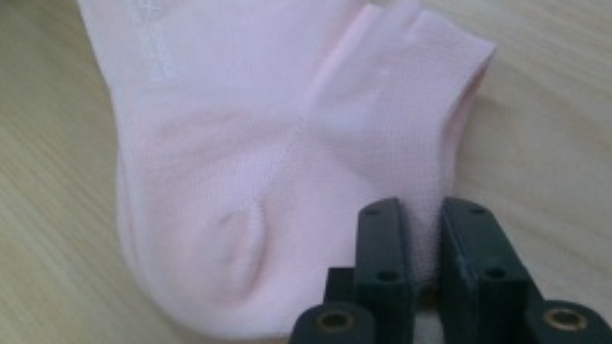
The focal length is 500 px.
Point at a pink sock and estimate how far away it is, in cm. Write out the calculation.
Pixel: (292, 91)
Edges: (118, 136), (458, 136)
Size in the image = 458 − 118 = 340 px
True size ≈ 8.7 cm
Depth = focal length × true size ÷ size in the image = 500 × 8.7 ÷ 340 = 12.8 cm
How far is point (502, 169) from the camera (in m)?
0.125
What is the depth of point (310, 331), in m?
0.066
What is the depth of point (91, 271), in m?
0.123
